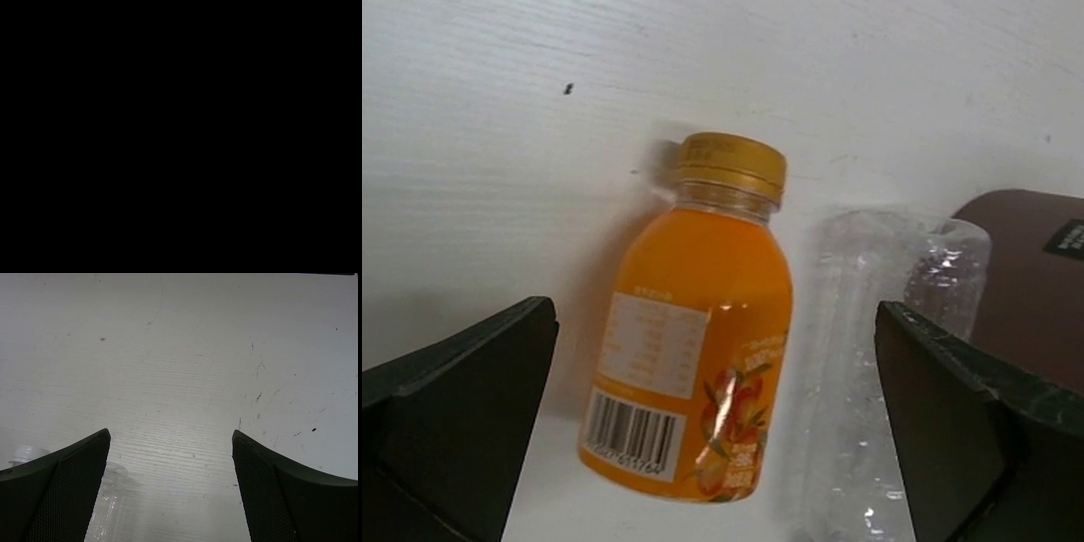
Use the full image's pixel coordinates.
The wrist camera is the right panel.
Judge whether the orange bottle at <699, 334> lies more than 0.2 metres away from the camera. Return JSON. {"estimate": false}
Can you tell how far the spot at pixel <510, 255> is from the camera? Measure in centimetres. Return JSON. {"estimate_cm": 19.8}
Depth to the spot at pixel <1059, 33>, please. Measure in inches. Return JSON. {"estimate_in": 12.8}
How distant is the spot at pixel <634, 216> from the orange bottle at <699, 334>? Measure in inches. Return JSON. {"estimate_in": 2.6}
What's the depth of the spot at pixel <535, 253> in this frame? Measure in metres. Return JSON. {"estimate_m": 0.202}
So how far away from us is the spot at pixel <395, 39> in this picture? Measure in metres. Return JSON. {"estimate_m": 0.161}
